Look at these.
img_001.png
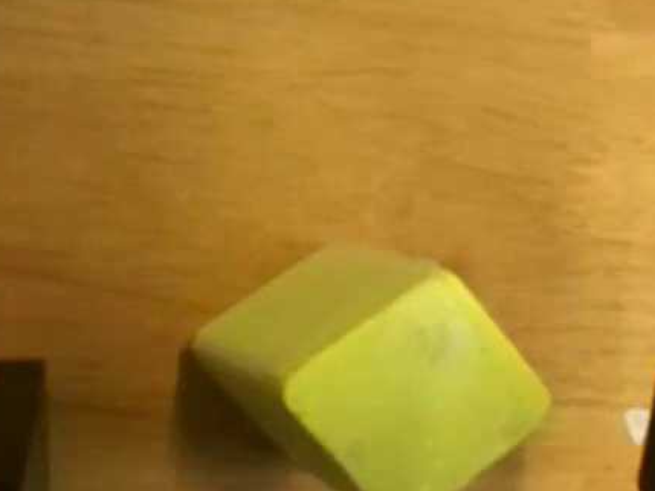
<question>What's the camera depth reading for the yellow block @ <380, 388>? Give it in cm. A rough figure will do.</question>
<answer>14</answer>
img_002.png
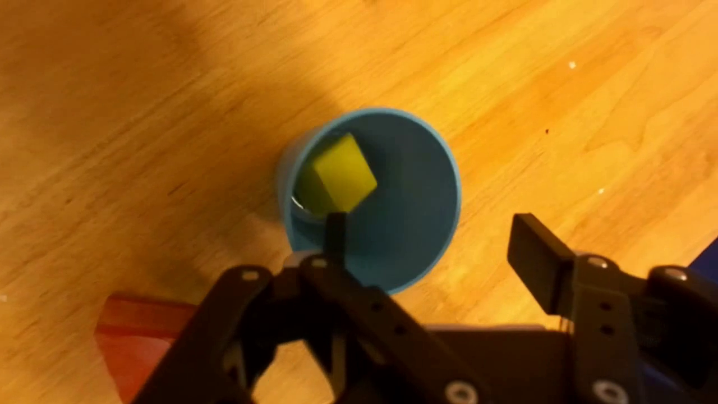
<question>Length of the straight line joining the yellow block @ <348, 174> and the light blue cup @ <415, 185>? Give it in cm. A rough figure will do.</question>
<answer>3</answer>
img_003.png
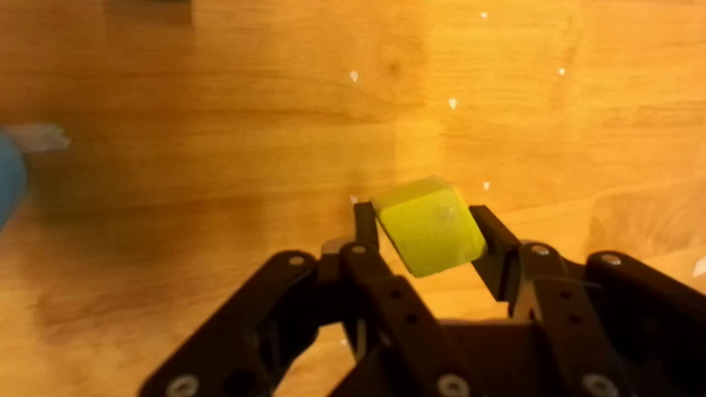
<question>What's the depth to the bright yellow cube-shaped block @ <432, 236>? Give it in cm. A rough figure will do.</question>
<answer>15</answer>
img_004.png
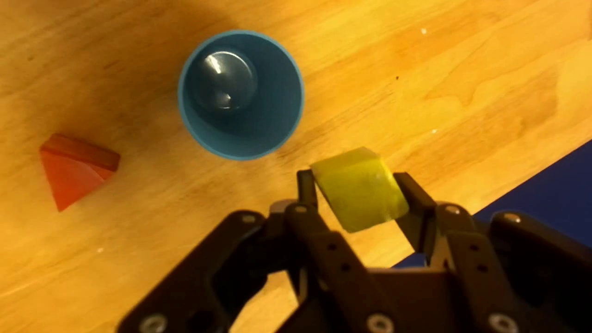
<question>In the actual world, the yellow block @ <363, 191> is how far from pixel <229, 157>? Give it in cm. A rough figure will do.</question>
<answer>9</answer>
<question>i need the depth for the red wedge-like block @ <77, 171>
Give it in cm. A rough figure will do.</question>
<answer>22</answer>
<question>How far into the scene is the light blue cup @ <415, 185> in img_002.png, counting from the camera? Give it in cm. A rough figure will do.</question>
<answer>20</answer>
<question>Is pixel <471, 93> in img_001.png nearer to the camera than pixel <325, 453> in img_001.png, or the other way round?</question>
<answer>pixel <325, 453> in img_001.png</answer>
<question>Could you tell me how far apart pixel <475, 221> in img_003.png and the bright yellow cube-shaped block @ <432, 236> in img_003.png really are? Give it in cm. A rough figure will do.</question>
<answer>2</answer>
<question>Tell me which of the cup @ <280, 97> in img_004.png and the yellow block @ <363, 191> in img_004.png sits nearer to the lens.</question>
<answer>yellow block</answer>
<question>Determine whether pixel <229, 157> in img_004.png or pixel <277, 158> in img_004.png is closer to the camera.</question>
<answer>pixel <229, 157> in img_004.png</answer>
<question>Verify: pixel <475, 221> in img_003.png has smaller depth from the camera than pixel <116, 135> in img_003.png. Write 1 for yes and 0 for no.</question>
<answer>1</answer>
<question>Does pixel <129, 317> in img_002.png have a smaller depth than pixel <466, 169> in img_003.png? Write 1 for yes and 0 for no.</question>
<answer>1</answer>
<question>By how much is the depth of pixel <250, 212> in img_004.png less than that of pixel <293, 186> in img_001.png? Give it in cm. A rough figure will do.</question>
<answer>5</answer>
